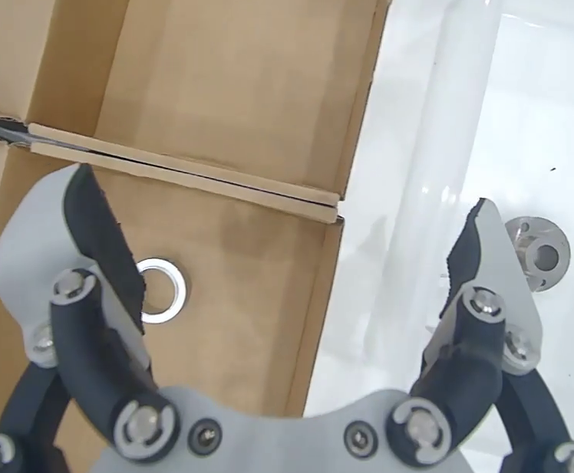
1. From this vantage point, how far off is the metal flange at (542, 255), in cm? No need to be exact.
26 cm.
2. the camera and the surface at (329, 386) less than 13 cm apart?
No.
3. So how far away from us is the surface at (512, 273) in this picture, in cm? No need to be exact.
9 cm.
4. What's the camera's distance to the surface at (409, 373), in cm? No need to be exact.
29 cm.
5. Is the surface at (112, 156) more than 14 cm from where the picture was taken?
Yes.
